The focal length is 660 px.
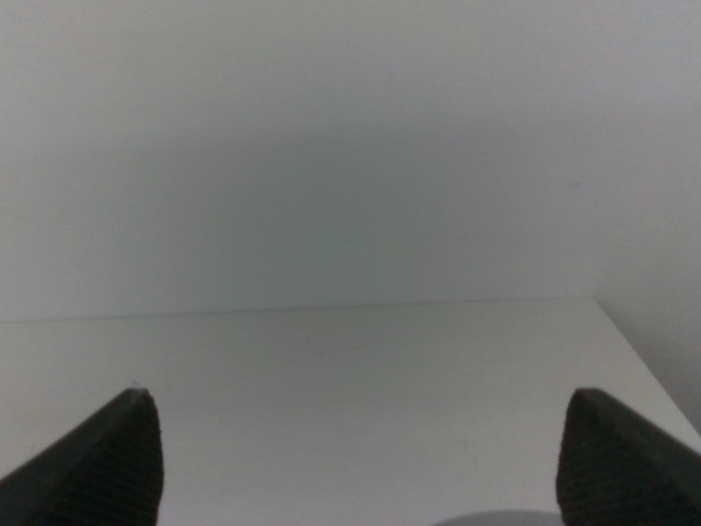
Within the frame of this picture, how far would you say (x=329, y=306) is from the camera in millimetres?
665

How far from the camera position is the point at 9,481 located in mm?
83

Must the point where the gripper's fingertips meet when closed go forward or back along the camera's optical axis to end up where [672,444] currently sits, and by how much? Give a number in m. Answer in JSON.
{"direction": "back", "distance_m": 0.022}

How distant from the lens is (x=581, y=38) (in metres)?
0.582

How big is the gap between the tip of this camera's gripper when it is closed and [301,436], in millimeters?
365

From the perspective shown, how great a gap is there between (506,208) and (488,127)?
0.078m

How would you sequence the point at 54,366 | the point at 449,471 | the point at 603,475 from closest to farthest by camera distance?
the point at 603,475 → the point at 449,471 → the point at 54,366

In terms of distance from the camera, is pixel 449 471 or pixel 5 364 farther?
pixel 5 364

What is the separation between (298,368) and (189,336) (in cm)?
12.9

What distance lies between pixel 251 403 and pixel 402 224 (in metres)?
0.230

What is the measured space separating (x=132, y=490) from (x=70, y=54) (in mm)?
564

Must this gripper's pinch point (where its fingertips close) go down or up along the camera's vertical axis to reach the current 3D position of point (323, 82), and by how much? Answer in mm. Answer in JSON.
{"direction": "up", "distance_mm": 193}

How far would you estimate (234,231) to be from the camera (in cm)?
63.5

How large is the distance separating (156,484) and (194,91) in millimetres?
522

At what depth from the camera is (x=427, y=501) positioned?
402 millimetres

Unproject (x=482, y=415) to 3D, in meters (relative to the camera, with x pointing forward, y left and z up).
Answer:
(0.487, -0.096, -0.111)

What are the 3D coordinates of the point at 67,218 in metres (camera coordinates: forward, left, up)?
(0.628, 0.273, 0.043)

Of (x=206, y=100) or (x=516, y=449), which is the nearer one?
(x=516, y=449)

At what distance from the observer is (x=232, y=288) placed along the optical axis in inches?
25.87

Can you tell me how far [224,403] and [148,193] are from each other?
0.226m

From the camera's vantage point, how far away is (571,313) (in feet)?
2.093

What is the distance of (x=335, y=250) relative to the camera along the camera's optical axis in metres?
0.644

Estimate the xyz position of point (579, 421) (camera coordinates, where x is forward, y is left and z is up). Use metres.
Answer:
(0.112, -0.038, -0.026)

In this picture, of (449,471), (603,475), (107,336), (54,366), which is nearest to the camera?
(603,475)

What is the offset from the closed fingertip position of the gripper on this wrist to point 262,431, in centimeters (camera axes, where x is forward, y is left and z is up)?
(35.8, 6.5, -9.0)

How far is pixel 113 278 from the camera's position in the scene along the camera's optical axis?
25.65 inches

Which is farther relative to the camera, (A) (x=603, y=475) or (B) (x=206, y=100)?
(B) (x=206, y=100)
